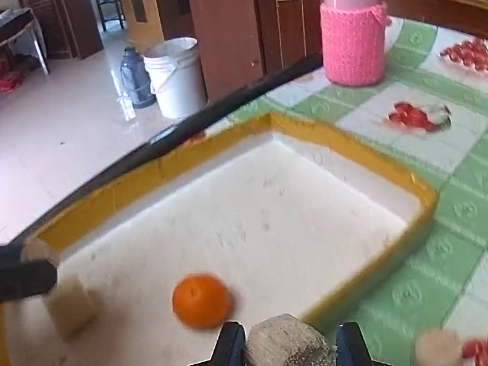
Would the orange at x=201, y=300 make it through a 80 millimetres-wide passage?

Yep

From where this photo was taken, how far away is the orange at x=201, y=300? Measure in mm. Roughly is fine. Digits only.

215

